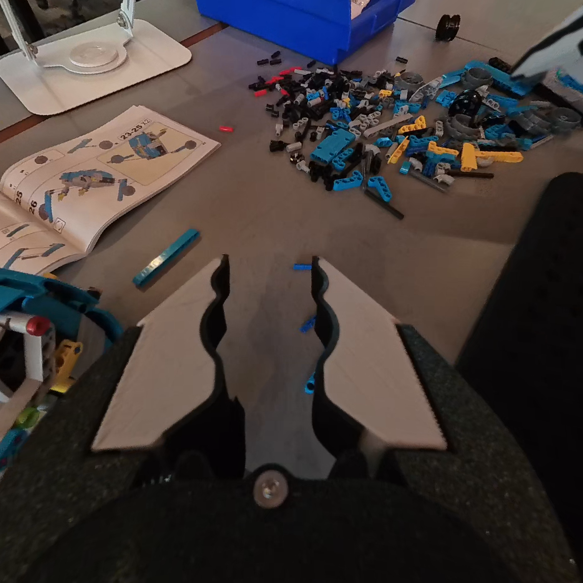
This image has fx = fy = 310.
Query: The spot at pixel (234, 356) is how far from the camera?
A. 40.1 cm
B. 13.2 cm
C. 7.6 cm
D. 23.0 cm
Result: D
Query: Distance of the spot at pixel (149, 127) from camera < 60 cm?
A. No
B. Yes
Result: B
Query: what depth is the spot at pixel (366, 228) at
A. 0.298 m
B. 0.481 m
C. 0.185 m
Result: A
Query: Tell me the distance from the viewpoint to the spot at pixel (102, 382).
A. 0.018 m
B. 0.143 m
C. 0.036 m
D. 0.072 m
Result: D
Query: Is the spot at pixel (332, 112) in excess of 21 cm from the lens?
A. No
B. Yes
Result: B
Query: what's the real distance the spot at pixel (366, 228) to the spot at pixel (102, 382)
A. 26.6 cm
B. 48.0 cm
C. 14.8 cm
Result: A
